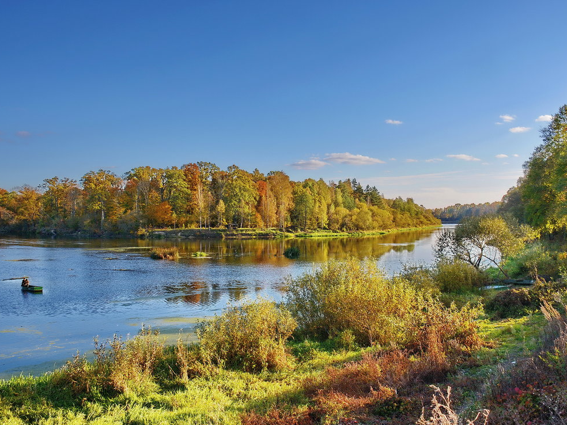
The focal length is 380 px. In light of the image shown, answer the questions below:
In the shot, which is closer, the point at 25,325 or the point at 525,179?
the point at 25,325

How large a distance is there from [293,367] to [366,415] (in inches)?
160

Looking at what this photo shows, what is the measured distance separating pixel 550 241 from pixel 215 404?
1794 inches

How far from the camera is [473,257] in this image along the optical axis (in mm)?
27255

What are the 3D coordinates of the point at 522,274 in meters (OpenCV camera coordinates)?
(15.21, 3.99, 23.96)

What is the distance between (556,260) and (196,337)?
24.8 metres

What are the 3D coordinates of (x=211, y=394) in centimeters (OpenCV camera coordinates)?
(-155, 391, 822)

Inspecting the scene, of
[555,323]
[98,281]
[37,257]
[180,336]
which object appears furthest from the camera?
[37,257]

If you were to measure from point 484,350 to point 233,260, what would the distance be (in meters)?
34.2

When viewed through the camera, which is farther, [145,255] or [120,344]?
[145,255]

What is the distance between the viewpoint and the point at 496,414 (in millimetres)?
4978

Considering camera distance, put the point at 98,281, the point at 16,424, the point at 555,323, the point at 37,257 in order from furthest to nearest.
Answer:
the point at 37,257
the point at 98,281
the point at 555,323
the point at 16,424

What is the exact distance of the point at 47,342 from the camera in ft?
47.7

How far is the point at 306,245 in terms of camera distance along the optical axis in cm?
6530

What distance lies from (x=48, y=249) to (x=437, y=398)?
186 feet

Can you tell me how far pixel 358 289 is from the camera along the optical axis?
12.8 meters

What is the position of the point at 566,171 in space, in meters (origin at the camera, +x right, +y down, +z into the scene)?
(23.27, -3.38, 30.90)

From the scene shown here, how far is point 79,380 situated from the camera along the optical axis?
8709mm

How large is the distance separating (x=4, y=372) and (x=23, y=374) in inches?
35.7

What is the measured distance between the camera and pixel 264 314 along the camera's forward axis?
11326mm

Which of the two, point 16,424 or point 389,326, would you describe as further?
point 389,326

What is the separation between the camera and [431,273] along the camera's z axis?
2126 centimetres

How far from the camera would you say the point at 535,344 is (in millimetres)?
8133
